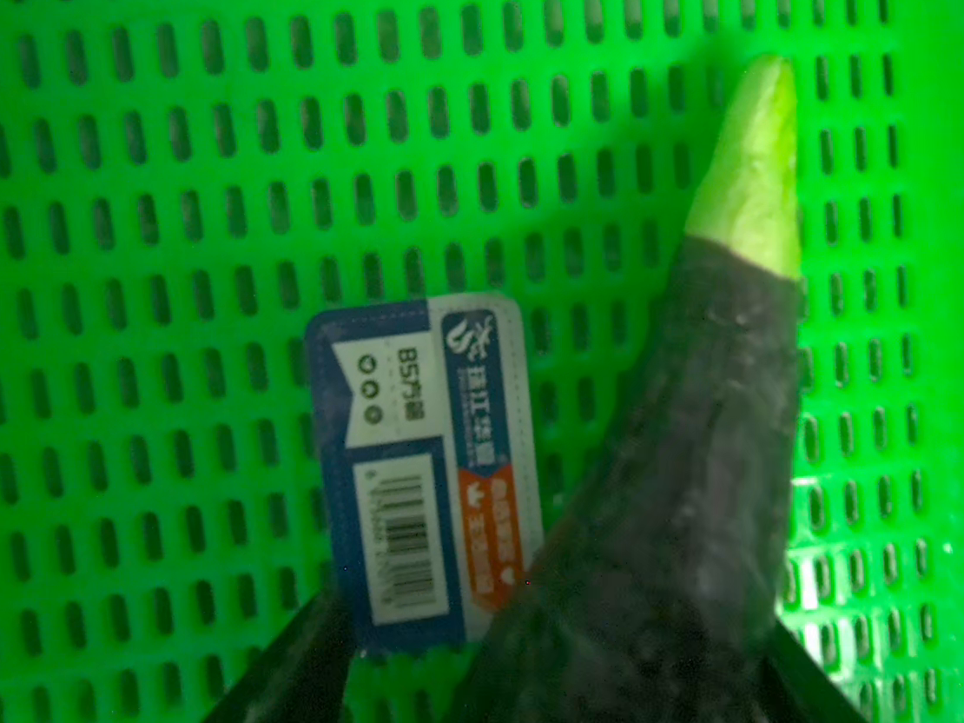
[request] Suppose the planner flips the frame vertically. Which side, left or right, holds the green perforated basket at (201, 53)?
[reply] left
[request] Does the eggplant at (652, 621) lie within pixel columns width / 2 to width?
[reply] yes
